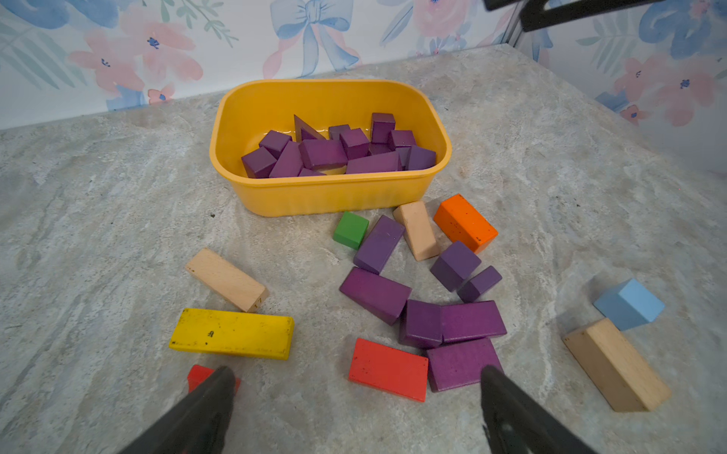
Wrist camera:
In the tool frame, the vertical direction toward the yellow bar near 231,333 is down.
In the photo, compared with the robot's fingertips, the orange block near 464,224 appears higher.
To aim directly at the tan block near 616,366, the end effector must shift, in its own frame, down.
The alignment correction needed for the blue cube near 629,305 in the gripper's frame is 247mm right and 73mm down.
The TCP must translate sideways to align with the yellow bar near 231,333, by 101mm left.
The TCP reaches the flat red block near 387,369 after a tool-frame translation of 22mm right, 94mm down and 70mm forward.
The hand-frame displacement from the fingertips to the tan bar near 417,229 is 64mm right, 36mm down and 183mm forward.
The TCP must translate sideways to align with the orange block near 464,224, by 110mm right.
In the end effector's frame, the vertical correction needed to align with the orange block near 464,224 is 26mm down.
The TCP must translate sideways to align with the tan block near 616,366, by 204mm right.
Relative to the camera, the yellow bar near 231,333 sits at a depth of 203mm.
